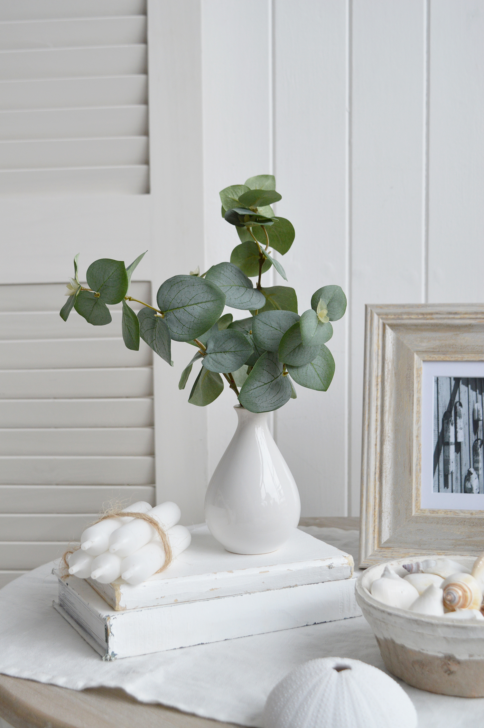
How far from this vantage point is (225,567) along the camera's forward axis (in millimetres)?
604

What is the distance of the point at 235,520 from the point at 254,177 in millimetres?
400

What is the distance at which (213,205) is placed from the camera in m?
1.03

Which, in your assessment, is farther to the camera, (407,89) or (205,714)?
(407,89)

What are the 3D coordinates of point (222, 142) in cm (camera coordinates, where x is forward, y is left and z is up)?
(102, 4, 40)

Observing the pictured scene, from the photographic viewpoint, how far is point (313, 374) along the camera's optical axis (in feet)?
2.02

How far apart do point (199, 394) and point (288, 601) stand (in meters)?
0.26

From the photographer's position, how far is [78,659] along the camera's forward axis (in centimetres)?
54

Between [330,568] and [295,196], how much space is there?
0.66 meters

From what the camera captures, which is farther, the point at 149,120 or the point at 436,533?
the point at 149,120

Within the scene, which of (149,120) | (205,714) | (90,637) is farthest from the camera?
(149,120)

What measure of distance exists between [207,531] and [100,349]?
39cm

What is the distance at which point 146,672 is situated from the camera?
0.52m

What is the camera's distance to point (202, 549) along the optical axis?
67 centimetres

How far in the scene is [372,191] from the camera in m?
1.01

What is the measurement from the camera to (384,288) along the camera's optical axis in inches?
40.3

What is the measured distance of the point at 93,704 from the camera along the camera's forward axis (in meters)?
0.48

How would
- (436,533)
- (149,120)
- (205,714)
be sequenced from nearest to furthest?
1. (205,714)
2. (436,533)
3. (149,120)

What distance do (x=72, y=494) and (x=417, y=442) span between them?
603 millimetres

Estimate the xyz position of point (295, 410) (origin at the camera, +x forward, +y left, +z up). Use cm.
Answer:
(103, -10, -8)

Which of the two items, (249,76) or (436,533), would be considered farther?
(249,76)

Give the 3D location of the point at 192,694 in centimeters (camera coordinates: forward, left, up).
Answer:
(49, 4, -29)

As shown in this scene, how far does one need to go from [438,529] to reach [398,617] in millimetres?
296
